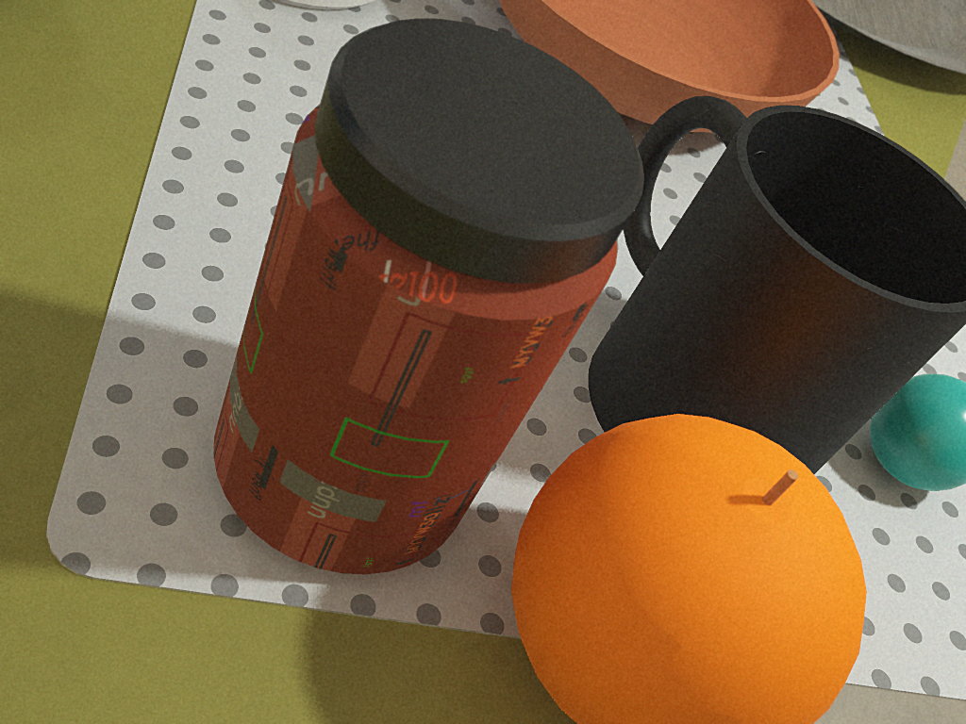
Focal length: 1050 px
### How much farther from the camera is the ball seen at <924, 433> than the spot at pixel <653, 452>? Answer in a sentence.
The depth of the ball seen at <924, 433> exceeds that of the spot at pixel <653, 452> by 106 millimeters.

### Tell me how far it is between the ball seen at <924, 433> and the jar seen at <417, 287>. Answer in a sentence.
The jar seen at <417, 287> lies at a distance from the ball seen at <924, 433> of about 218 millimeters.

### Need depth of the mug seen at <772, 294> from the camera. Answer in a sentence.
Seen from the camera, the mug seen at <772, 294> lies at a depth of 269 millimeters.

